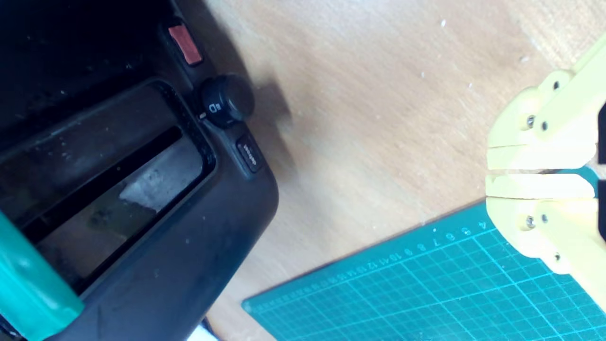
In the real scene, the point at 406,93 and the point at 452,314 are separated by 9.3 inches, point to point.
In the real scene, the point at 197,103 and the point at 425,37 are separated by 6.2 inches, point to point.
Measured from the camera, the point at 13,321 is 5.0 inches away.
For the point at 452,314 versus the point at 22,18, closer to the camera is the point at 22,18.
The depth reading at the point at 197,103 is 9.4 inches.
